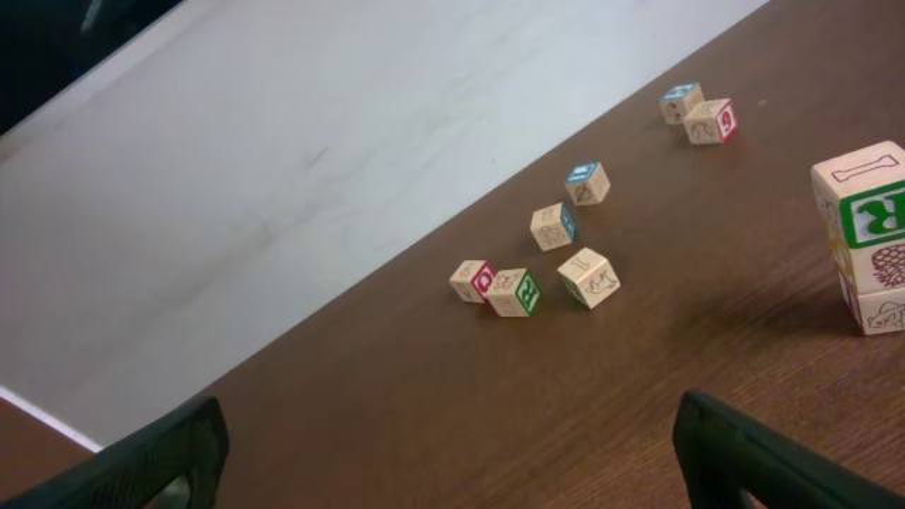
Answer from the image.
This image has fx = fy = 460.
[request] What lateral correction lines the TCP up with the butterfly block near (586, 270)?
[reply] 0.099 m right
[request] Along the line the hand is pointing, how far ahead of the fingertips does the butterfly block near (586, 270) lie?
[reply] 0.232 m
